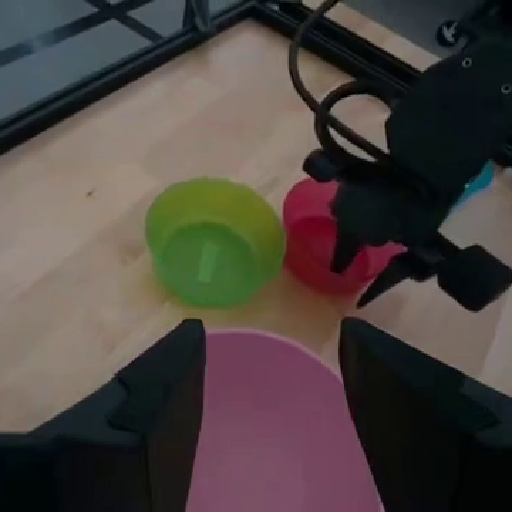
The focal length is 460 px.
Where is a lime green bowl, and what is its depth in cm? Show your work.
Pixel: (212, 225)
Edge pixels: (147, 242), (285, 242)
Size in the image = 285 - 147 = 138 px
Actual size ≈ 12.3 cm
Depth = focal length · actual size / size in the image = 460 · 12.3 / 138 = 41.0 cm
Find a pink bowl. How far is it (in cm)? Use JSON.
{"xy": [279, 455], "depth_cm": 31.0}
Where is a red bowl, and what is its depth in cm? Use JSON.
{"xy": [310, 228], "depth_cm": 46.1}
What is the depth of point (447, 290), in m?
0.34
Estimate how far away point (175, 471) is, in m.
0.07
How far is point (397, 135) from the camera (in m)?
0.27
